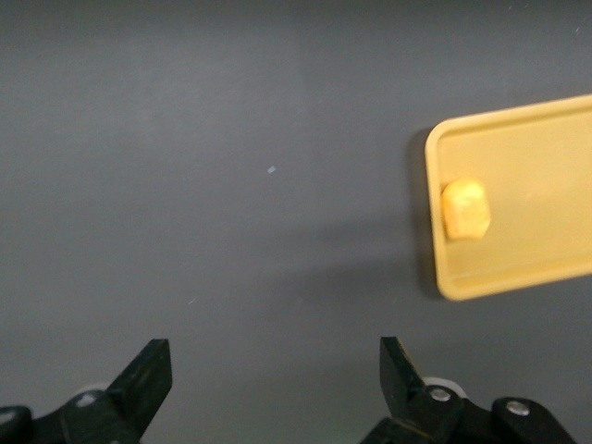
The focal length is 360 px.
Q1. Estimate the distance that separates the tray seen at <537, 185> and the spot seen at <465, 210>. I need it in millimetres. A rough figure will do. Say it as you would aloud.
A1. one hundred forty-one millimetres

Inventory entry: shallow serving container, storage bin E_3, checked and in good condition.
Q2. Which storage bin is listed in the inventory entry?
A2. E_3

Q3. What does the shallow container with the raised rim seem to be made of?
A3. Plastic, it seems

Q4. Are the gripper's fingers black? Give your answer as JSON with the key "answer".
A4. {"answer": "yes"}

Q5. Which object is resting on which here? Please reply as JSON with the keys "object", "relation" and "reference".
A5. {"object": "small yellow lump", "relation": "on", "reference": "yellow tray"}

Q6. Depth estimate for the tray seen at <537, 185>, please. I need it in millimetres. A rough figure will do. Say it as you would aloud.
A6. five hundred twenty-five millimetres

